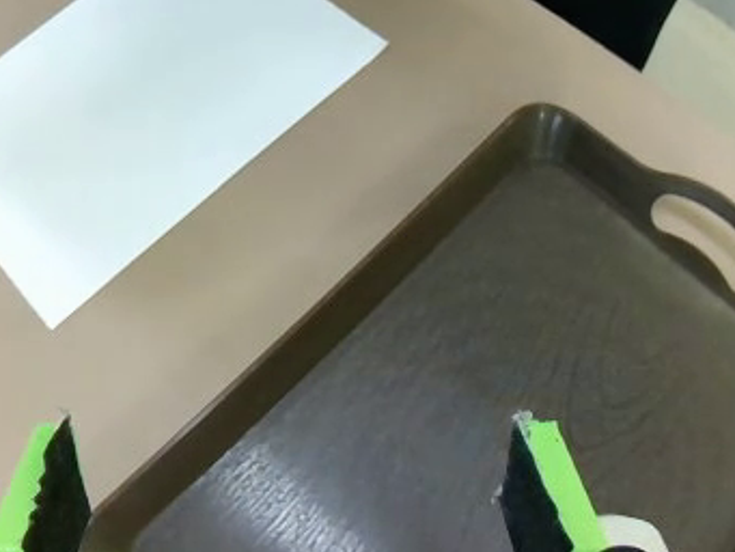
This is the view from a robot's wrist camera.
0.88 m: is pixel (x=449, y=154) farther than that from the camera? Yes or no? No.
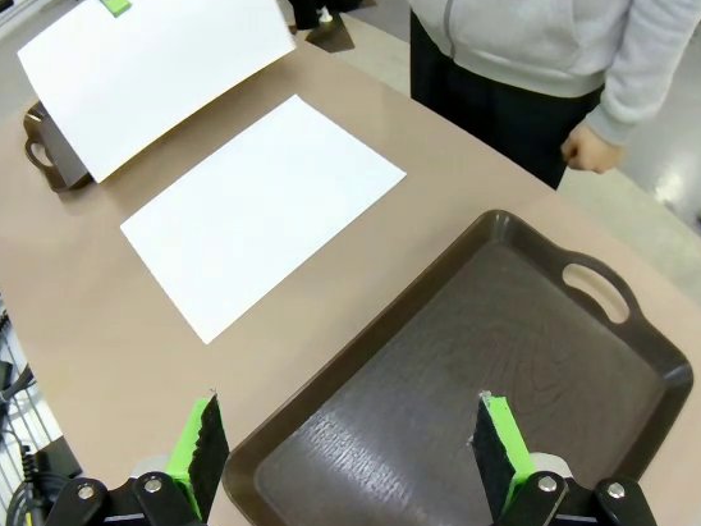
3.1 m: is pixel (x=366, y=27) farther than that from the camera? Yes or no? No.
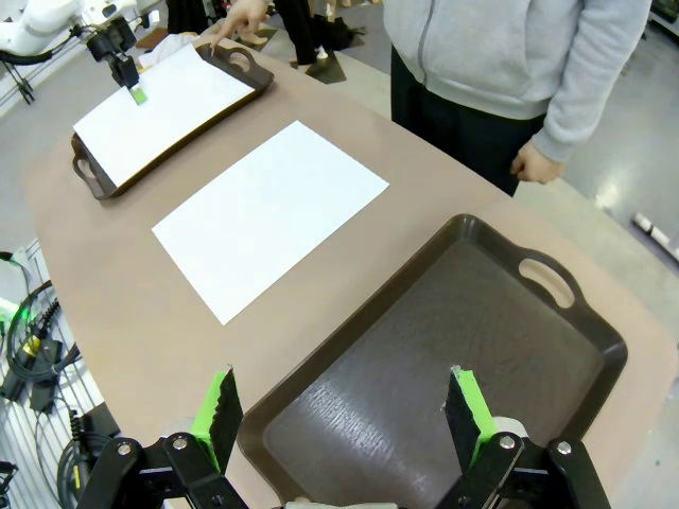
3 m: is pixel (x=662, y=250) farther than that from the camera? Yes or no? No.
